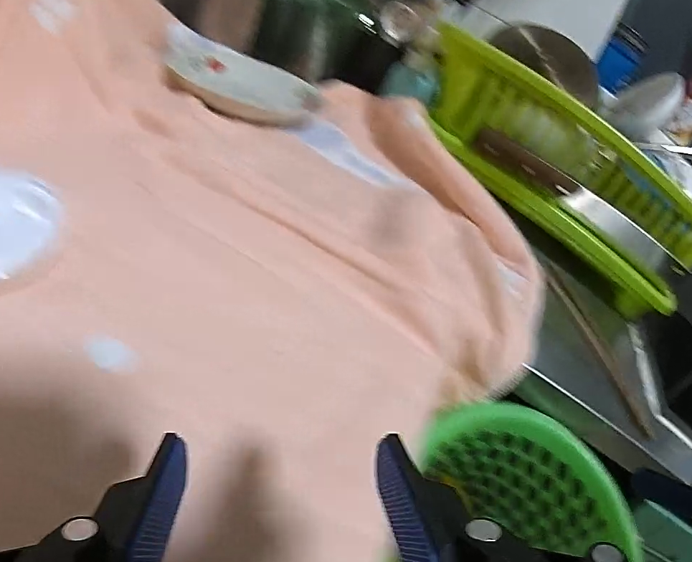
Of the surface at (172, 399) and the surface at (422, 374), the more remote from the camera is the surface at (422, 374).
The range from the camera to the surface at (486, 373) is 32cm.
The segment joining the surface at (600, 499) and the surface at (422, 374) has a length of 23cm.
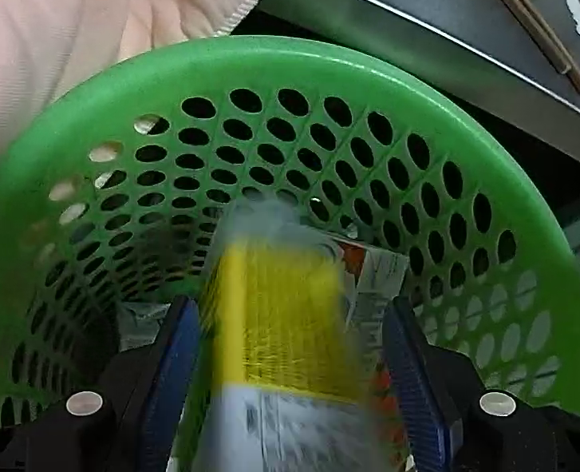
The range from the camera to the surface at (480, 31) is 22cm.
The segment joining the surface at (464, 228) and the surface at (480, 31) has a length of 10cm.
